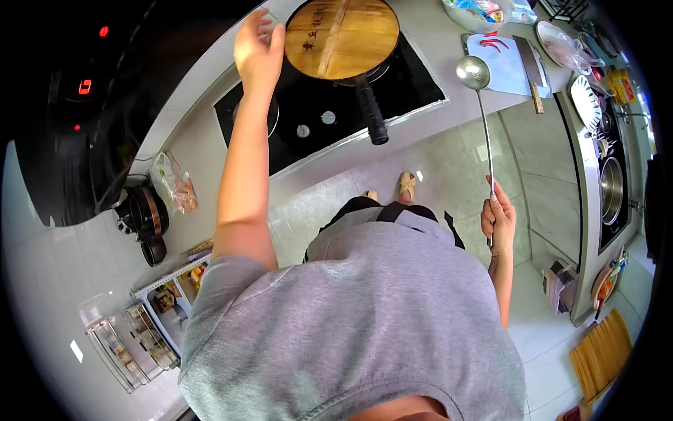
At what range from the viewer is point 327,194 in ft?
4.958

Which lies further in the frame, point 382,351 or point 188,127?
point 188,127

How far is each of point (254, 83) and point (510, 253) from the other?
1.763 ft

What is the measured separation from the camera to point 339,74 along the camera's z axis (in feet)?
1.462

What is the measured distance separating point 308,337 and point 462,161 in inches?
55.47

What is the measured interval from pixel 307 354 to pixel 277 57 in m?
0.350

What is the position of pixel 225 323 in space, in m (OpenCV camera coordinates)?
(-0.090, 0.096, 0.146)

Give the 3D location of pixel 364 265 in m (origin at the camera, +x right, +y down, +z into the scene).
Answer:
(0.032, 0.057, 0.209)

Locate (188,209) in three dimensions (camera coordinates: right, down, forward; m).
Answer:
(-0.718, 0.002, 0.901)

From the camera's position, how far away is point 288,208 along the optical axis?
1.639m

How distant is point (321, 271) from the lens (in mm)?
208

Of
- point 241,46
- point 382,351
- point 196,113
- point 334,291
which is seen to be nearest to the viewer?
point 382,351

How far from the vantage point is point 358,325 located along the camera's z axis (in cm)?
16.4

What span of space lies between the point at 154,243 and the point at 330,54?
138.0 cm

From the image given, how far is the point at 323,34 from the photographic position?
42.5cm

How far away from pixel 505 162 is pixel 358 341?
57.08 inches

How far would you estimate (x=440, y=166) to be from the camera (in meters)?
1.206

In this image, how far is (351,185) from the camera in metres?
1.418

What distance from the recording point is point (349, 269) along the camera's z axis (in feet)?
0.679

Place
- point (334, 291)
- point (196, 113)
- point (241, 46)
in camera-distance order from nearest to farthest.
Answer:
1. point (334, 291)
2. point (241, 46)
3. point (196, 113)

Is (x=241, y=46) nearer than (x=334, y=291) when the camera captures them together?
No

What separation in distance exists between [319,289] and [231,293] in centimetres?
8.8
